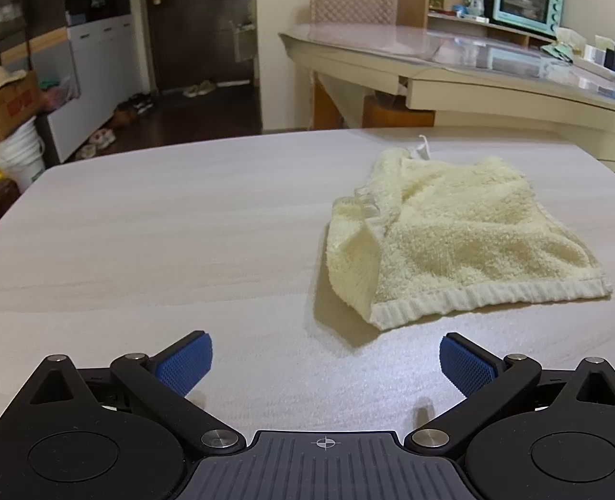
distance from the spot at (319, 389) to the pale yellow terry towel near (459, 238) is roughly 5.2 inches
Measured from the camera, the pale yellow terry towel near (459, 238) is 8.6 inches away.
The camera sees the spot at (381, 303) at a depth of 8.0 inches.
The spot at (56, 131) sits 63.7 inches from the camera.
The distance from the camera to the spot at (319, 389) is 6.5 inches.
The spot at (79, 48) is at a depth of 67.1 inches.
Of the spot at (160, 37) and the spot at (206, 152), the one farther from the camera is the spot at (160, 37).
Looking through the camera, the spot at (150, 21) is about 102.4 inches away.
